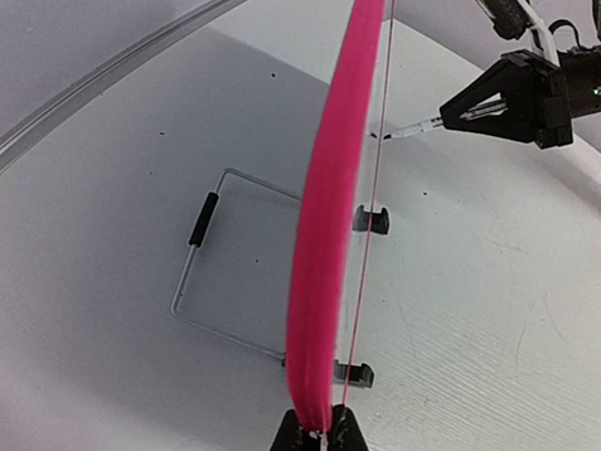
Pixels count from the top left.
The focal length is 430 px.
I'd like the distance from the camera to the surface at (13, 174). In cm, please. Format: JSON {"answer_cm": 36}
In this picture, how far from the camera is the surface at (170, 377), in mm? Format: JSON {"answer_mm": 310}
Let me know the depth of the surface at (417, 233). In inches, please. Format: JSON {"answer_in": 17}
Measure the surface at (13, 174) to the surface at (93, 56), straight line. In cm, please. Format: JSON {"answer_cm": 20}
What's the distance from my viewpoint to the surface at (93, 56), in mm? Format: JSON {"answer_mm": 476}
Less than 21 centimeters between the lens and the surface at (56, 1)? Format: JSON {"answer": false}
